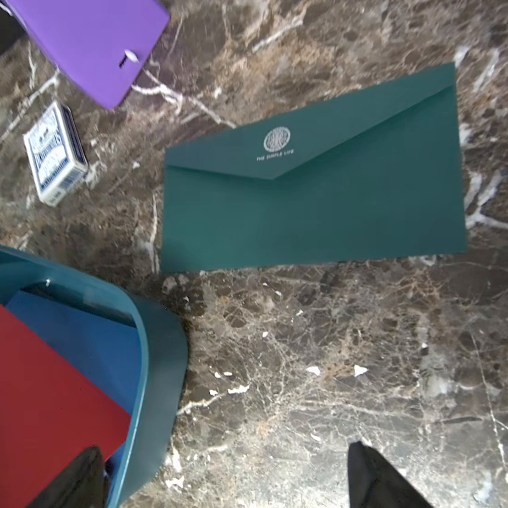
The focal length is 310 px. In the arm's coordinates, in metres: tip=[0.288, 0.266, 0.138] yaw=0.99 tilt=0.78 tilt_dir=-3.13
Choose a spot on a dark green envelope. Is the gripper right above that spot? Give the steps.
Dark green envelope: at (314, 204)
Spot straight below the gripper: (318, 393)
Offset right in the image: about 0.003 m
Offset up in the image: about 0.121 m
Image right, in the arm's axes = (cos(yaw), sin(yaw)) = (cos(0.99), sin(0.99)) = (0.549, 0.836)
Image up, in the arm's axes = (-sin(yaw), cos(yaw)) = (-0.836, 0.549)
Move = offset right * image right + offset up * image up = 0.003 * (0.549, 0.836) + 0.121 * (-0.836, 0.549) = (-0.100, 0.069) m
Target = tip + move = (0.288, 0.266) + (-0.100, 0.069) = (0.188, 0.335) m
Distance to move = sqrt((-0.100)^2 + 0.069^2) = 0.121 m
Lined up (within 0.02 m)? 0.121 >= 0.02, so no
